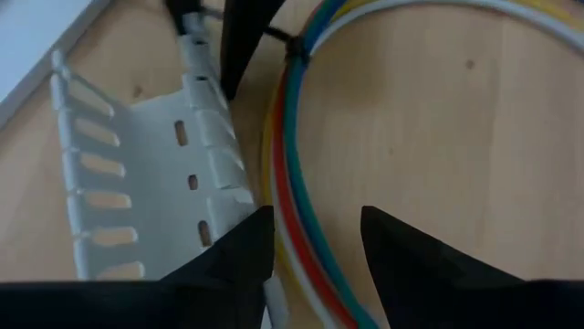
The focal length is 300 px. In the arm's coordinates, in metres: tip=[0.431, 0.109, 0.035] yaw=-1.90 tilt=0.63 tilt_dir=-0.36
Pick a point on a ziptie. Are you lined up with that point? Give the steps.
Ziptie: at (294, 47)
Where the gripper would land if lowered straight down: (315, 224)
Offset right in the image ≈ -0.010 m
Offset up in the image ≈ 0.090 m
Image right, in the arm's axes = (cos(yaw), sin(yaw)) = (cos(-1.90), sin(-1.90)) = (-0.323, -0.946)
Image up, in the arm's axes = (-sin(yaw), cos(yaw)) = (0.946, -0.323)
Move = offset right · image right + offset up · image up = -0.010 · (-0.323, -0.946) + 0.090 · (0.946, -0.323) = (0.088, -0.020) m
New position = tip + move = (0.431, 0.109) + (0.088, -0.020) = (0.519, 0.089) m
Distance to move = √(0.088² + (-0.020)²) = 0.090 m
Lined up (within 0.02 m)? 0.090 ≥ 0.02, so no
